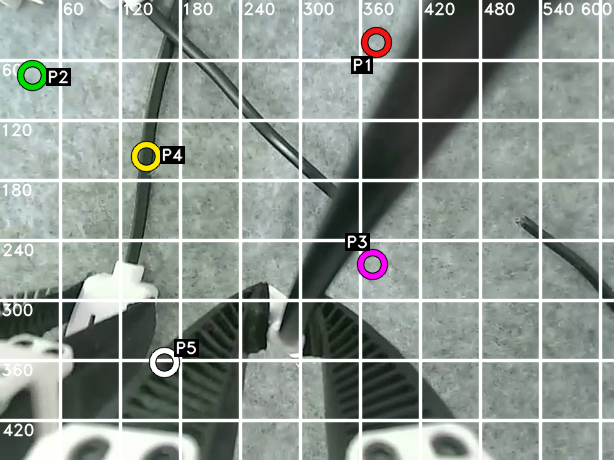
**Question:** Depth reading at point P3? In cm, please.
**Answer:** About 19 cm

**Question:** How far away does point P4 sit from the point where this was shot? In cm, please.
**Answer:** About 19 cm

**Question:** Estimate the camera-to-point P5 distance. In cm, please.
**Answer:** About 9 cm

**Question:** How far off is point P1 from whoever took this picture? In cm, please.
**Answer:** About 19 cm

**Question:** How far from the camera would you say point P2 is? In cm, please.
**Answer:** About 19 cm

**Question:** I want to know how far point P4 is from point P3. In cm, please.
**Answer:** About 11 cm

